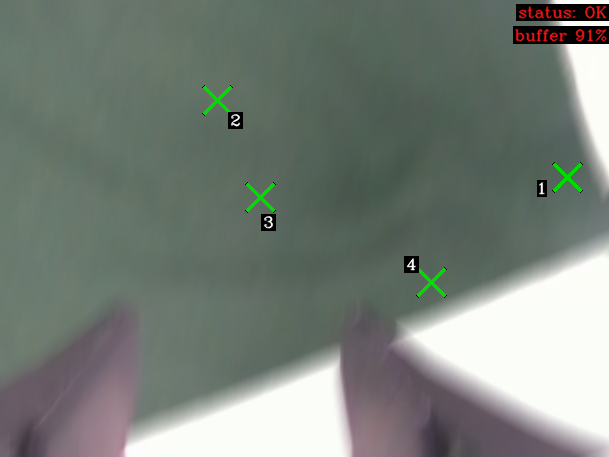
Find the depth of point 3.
about 0.234 m
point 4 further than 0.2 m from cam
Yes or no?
yes
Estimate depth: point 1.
about 0.249 m
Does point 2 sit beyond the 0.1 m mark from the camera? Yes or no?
yes
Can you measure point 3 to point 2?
about 0.037 m
